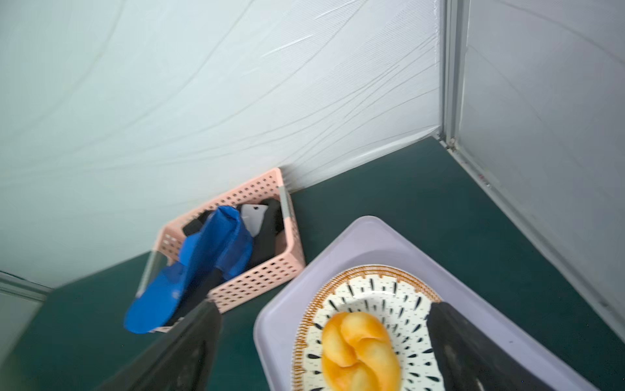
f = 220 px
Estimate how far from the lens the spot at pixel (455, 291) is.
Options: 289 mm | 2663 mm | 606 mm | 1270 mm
289 mm
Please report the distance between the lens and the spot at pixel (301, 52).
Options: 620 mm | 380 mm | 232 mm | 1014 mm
380 mm
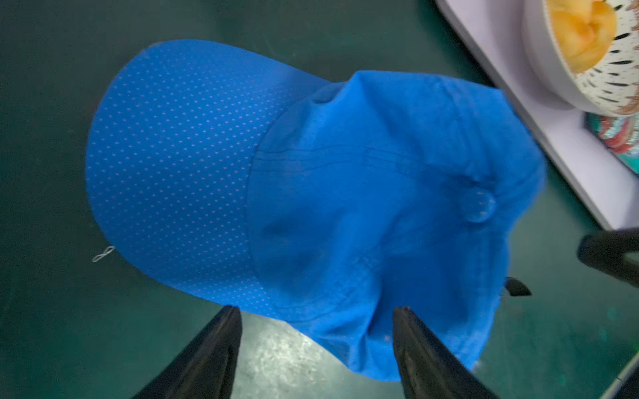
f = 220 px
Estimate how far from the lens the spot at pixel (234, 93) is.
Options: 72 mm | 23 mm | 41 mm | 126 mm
126 mm
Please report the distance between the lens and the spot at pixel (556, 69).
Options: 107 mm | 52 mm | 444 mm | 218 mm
218 mm
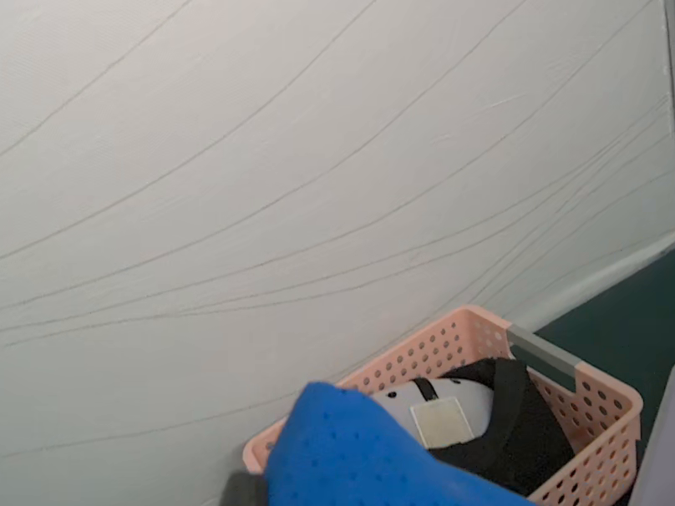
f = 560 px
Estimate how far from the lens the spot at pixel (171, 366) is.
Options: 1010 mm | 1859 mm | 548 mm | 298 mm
548 mm
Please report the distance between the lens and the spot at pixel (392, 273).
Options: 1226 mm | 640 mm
640 mm
